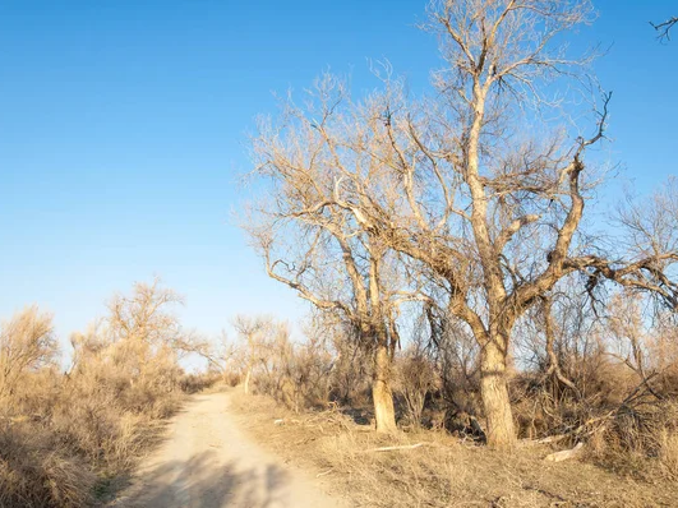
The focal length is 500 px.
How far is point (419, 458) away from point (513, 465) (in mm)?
1691

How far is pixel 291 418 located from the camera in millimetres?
15843

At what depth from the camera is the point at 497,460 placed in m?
8.81

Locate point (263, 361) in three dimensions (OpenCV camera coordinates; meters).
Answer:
(-4.28, 6.14, 28.74)

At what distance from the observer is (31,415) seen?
37.4 feet

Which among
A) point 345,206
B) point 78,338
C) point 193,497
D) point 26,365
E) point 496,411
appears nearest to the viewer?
point 193,497

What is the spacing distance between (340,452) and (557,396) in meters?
5.35

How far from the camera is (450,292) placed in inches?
414

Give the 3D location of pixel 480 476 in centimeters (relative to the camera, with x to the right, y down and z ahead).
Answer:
(216, 340, 765)

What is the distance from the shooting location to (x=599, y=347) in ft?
39.4

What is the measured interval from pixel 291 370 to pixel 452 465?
15062 mm

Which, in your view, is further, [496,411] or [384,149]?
[384,149]

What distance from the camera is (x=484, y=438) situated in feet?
35.8

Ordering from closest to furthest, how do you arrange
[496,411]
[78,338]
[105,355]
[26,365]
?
[496,411] < [26,365] < [105,355] < [78,338]

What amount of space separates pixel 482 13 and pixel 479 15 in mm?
69

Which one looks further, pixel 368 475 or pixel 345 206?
pixel 345 206

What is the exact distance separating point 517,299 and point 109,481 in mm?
8109

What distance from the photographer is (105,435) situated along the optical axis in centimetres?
1088

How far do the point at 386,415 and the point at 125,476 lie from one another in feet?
20.0

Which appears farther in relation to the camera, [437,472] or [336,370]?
[336,370]

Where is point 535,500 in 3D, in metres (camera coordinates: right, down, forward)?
(2.39, 3.00, 6.09)

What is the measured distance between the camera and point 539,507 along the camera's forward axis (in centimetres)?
588

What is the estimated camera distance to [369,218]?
11234mm
